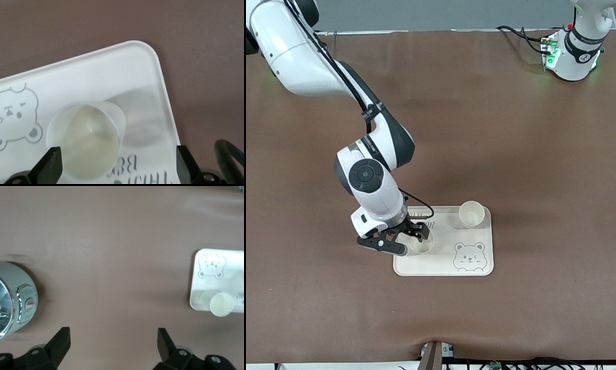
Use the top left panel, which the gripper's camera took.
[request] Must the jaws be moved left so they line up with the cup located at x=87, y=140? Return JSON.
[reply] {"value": true}
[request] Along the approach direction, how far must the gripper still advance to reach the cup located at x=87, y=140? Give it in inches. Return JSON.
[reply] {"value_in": 3.6}
